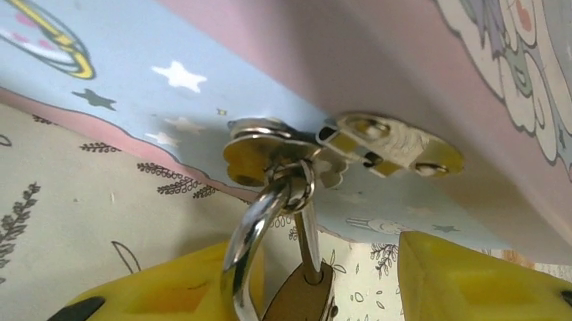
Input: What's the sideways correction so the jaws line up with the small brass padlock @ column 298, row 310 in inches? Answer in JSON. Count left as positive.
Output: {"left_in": 0.3}
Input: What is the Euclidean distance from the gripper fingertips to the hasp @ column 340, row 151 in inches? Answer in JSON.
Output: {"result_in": 1.5}
